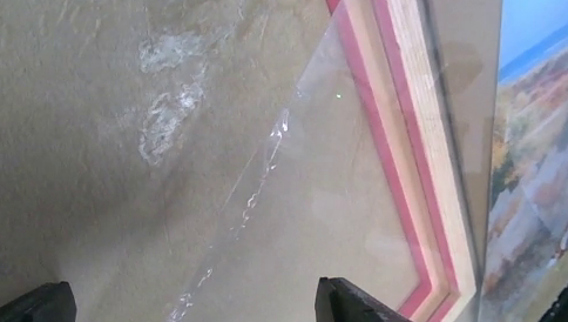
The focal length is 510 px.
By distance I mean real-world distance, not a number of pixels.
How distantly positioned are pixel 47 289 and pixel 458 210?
0.199m

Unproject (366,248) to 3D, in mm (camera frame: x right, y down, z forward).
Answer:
(39, 42, 247)

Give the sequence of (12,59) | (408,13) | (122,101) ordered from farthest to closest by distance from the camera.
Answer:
(408,13) → (122,101) → (12,59)

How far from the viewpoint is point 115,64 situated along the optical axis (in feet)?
0.449

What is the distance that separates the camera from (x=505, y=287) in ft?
1.218

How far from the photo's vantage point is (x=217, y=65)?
0.160 metres

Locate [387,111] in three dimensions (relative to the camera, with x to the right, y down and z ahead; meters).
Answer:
(0.044, -0.021, 0.226)

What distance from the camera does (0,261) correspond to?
0.127m

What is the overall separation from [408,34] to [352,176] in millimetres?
62

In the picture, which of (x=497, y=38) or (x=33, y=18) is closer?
(x=33, y=18)

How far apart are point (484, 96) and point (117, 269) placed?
0.203 metres

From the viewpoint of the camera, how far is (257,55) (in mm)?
171

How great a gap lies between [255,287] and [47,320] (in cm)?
9.6

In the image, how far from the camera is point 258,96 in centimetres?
17.5

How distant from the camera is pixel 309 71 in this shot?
188 mm

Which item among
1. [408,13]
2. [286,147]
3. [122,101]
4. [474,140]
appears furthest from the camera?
[474,140]

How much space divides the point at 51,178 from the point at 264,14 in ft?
0.278

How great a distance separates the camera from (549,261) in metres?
0.421

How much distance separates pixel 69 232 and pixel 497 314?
33.4 cm

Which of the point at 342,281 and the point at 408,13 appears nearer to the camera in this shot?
the point at 342,281

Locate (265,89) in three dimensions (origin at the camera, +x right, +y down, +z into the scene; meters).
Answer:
(-0.007, -0.024, 0.177)

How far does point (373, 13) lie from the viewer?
0.203m

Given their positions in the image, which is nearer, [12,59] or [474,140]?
[12,59]
